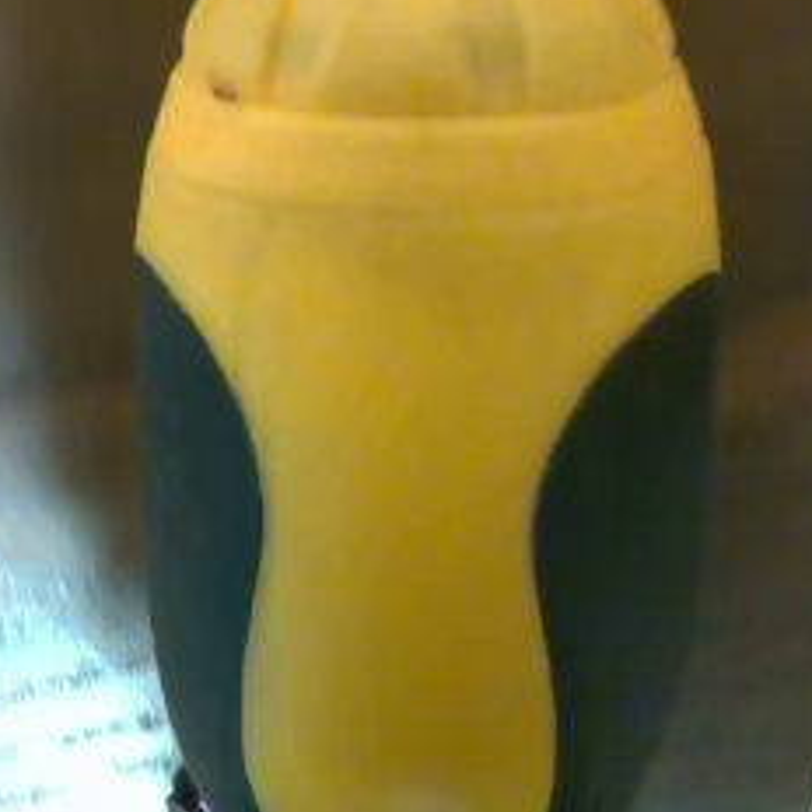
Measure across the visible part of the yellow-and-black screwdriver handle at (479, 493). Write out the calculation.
Physical span: about 3.4 cm
Opposite edges: (148, 493), (708, 493)
Span in pixels = 708 - 148 = 560 px
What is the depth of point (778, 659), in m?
0.086
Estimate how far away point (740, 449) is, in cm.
7.8
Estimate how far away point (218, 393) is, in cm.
6.1
